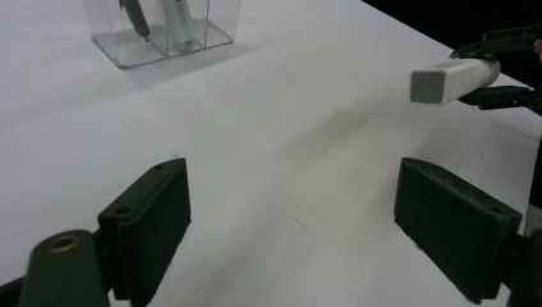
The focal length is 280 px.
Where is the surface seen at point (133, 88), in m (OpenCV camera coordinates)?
(-0.109, -0.051, 0.219)

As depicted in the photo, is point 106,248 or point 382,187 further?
point 382,187

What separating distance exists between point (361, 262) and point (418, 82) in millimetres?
109

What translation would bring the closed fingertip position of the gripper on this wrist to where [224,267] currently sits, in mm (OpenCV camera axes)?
(-34, 53, 32)

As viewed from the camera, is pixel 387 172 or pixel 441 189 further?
pixel 387 172

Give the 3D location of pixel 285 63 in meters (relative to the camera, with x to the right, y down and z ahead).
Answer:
(0.016, -0.099, 0.303)

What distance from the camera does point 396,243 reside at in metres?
0.18

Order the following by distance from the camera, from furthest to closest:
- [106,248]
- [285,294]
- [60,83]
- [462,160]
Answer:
[462,160] > [60,83] > [285,294] > [106,248]

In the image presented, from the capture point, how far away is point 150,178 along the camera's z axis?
81 mm

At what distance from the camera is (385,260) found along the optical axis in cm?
17.2

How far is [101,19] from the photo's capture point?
0.688 ft

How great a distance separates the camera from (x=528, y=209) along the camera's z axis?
0.25 metres

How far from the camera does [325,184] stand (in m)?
0.20

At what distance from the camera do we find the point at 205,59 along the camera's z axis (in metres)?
0.27

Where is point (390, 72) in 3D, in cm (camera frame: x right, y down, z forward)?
(15.2, -10.4, 35.1)

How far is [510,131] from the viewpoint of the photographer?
1.063ft

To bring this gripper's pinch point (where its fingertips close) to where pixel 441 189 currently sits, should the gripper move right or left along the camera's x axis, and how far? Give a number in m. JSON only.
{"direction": "right", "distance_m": 0.038}

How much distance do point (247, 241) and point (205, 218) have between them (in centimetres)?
2.8

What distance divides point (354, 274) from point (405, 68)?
30.8cm

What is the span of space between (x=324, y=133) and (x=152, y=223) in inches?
7.37

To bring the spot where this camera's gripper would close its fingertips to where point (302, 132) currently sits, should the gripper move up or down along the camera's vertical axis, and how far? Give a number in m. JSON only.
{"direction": "up", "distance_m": 0.025}

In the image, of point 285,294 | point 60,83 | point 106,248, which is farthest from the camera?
point 60,83

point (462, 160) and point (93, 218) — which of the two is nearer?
point (93, 218)

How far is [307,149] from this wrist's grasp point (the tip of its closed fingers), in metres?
0.11

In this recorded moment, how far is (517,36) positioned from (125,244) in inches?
9.20

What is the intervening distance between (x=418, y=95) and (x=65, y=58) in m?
0.26

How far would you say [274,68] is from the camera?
0.948ft
